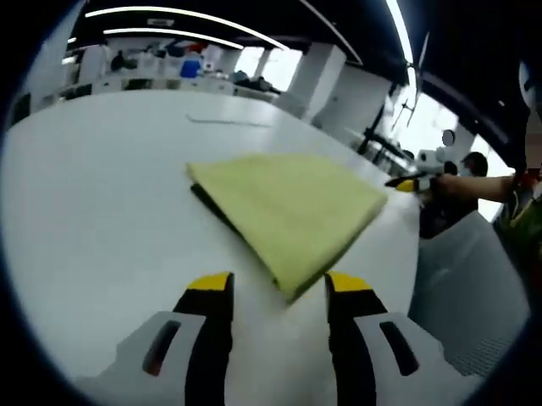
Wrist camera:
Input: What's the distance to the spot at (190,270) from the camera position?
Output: Approximately 12.6 centimetres.
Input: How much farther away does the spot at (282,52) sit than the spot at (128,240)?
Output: Approximately 419.2 centimetres.
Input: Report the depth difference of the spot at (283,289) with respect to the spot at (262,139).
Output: Approximately -30.6 centimetres.
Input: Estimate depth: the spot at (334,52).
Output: Approximately 304.2 centimetres.
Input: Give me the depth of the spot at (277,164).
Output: Approximately 32.6 centimetres.
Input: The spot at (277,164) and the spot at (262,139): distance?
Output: Approximately 14.5 centimetres.
